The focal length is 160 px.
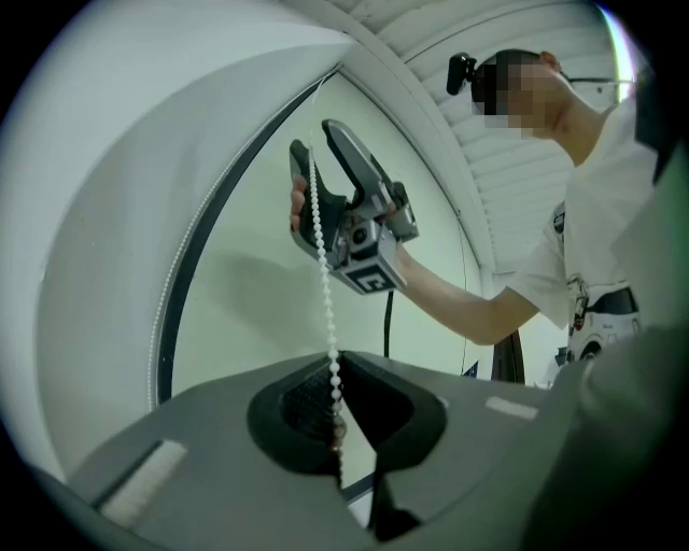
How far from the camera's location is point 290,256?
0.30 meters

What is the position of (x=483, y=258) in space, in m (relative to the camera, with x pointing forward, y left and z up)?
(2.417, -2.534, 0.284)

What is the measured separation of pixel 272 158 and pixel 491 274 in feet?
12.60

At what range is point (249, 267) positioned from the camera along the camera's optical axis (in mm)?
250

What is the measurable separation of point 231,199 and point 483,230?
2.80 metres

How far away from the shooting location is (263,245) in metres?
0.27

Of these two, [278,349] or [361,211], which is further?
[278,349]

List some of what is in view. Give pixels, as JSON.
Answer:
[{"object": "beads", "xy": [324, 290]}]

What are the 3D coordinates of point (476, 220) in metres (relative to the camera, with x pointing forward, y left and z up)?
(1.670, -1.669, 0.690)

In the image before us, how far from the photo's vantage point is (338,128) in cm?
12.3

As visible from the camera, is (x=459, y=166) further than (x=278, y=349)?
Yes

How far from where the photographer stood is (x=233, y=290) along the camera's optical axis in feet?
0.75

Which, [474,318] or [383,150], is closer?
[474,318]

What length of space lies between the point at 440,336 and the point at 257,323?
83.1cm

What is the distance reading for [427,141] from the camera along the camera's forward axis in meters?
0.95

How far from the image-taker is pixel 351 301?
37.7 cm

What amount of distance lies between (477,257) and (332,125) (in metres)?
3.17

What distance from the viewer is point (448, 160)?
3.542 ft
